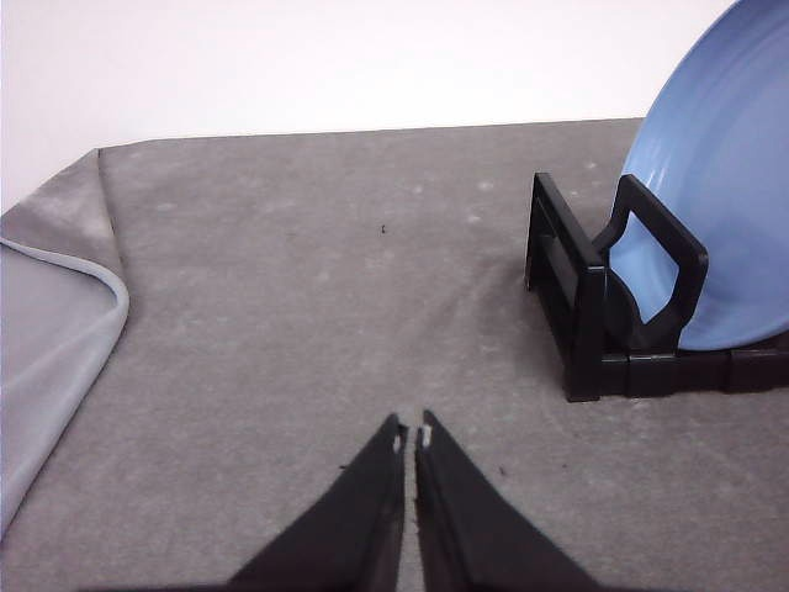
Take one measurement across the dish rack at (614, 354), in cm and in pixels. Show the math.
Physical size ≈ 11.2 cm
Opposite edges: (650, 191), (662, 395)
Apparent size = sqrt((662 - 650)^2 + (395 - 191)^2) = 204 px
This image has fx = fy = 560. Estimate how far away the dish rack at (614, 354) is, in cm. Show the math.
Depth = focal length * physical size / apparent size = 560 * 11.2 / 204 = 30.7 cm
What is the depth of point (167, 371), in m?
0.328
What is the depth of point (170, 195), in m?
0.559
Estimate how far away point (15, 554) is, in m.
0.232
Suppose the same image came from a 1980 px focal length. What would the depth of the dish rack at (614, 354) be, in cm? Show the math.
Depth = focal length * physical size / apparent size = 1980 * 11.2 / 204 = 108.7 cm
